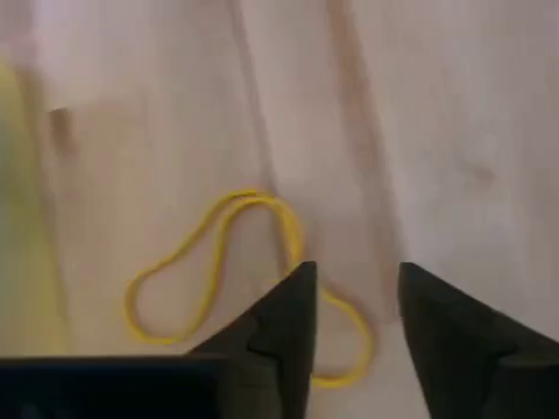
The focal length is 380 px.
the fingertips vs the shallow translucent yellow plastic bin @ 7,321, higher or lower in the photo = higher
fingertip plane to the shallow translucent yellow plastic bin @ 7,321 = 2.9 centimeters
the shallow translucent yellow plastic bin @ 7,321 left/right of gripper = left
